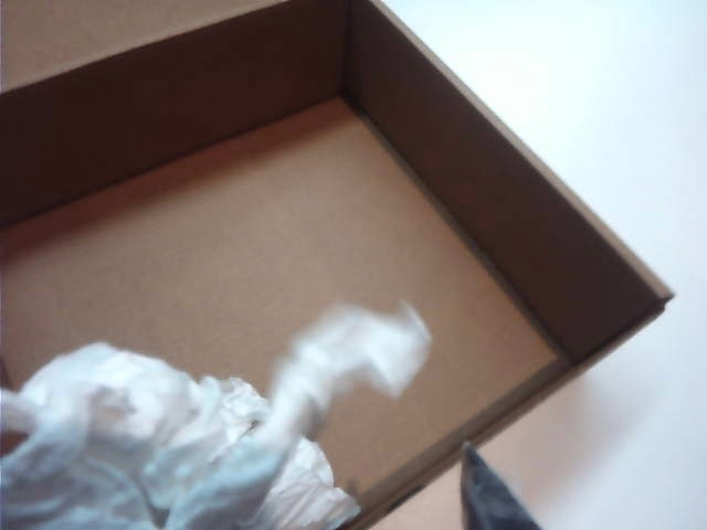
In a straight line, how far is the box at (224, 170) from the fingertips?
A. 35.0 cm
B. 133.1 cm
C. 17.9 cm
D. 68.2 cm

C. 17.9 cm

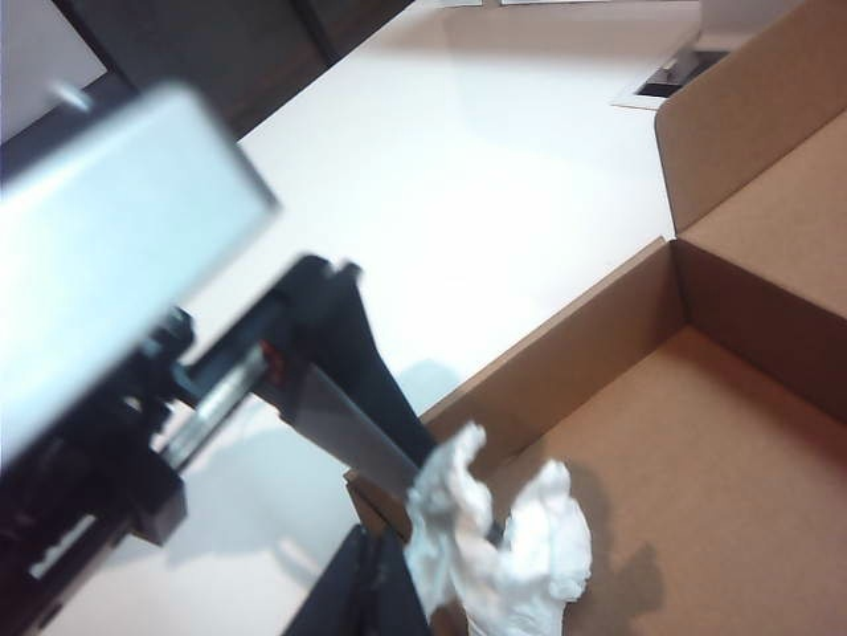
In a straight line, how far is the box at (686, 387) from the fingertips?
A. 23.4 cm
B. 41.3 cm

A. 23.4 cm

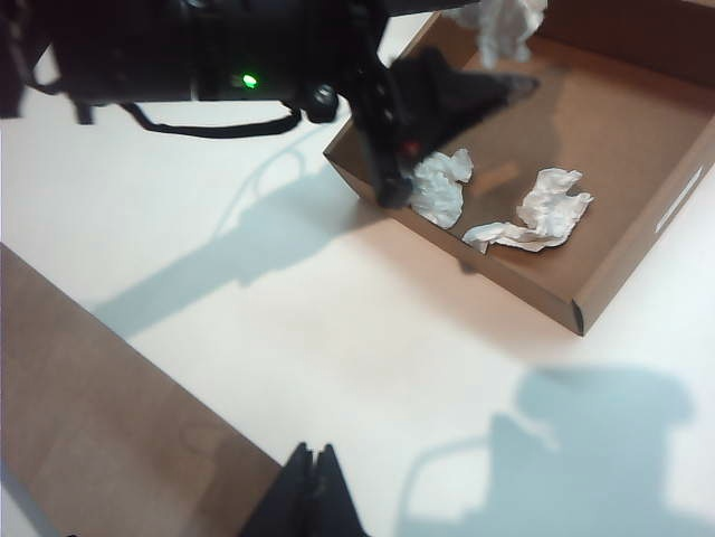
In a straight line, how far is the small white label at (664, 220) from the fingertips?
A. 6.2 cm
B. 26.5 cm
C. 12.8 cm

B. 26.5 cm

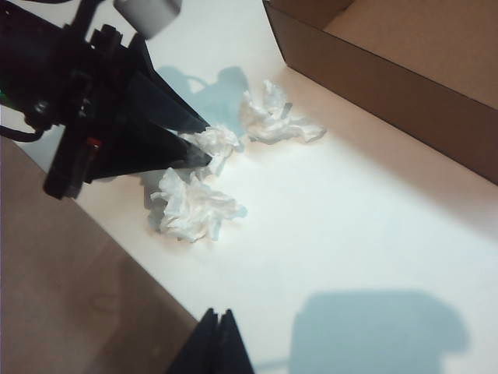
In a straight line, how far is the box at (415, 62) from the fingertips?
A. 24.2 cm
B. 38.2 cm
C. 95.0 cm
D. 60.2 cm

A. 24.2 cm

